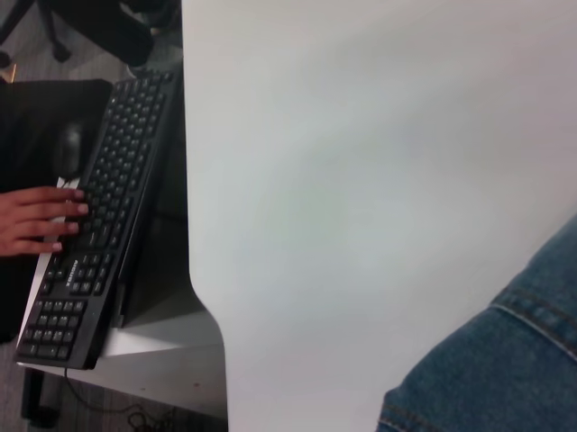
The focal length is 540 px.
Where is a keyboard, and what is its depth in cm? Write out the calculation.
Pixel: (73, 308)
Endpoints: (53, 365), (162, 73)
Size in pixels = √((162 - 53)² + (365 - 73)²) = 312 px
Real size ≈ 40.9 cm
Distance from the camera = focal length × real size / size in pixels = 540 × 40.9 / 312 = 70.8 cm
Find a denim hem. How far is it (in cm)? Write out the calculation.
Pixel: (534, 310)
Endpoints: (535, 330), (552, 305)
Size in pixels = √((552 - 535)² + (330 - 305)²) = 30 px
Real size ≈ 1.4 cm
Distance from the camera = focal length × real size / size in pixels = 540 × 1.4 / 30 = 25.2 cm
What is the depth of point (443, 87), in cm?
34.5
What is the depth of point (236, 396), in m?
0.314
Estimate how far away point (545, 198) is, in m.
0.285
